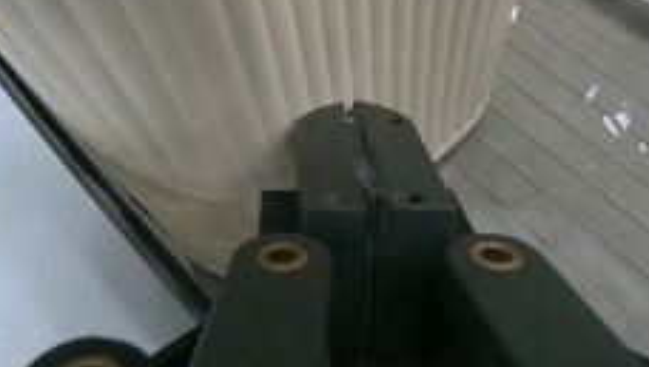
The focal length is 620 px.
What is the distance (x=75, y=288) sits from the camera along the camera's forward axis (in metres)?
0.161

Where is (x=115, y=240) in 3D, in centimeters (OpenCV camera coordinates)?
(-5.6, 1.5, 16.5)

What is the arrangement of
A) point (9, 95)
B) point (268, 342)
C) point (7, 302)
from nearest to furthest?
1. point (268, 342)
2. point (7, 302)
3. point (9, 95)

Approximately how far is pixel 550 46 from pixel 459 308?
13.4 centimetres

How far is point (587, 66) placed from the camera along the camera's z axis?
6.95 inches

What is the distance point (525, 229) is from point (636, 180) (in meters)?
0.033

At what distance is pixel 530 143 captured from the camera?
169 millimetres

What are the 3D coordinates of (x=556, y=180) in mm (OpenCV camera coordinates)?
(60, -1, 165)

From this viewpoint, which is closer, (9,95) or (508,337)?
(508,337)

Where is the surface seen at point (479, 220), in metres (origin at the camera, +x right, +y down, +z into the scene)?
(0.039, 0.009, 0.161)

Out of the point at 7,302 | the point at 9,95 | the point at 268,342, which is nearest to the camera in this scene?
the point at 268,342

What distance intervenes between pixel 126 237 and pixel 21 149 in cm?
4.5

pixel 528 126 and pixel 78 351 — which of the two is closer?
pixel 78 351

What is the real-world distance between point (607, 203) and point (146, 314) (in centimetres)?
12.0

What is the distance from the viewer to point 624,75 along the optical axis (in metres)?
0.175

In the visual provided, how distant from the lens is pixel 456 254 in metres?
0.073

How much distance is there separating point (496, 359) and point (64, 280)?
13.2 cm

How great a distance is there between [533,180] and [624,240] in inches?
1.00

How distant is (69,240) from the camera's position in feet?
0.544

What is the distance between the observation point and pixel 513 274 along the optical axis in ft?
0.226

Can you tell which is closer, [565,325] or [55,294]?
[565,325]

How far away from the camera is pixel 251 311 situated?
63 mm

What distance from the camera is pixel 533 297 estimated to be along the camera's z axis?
0.216ft
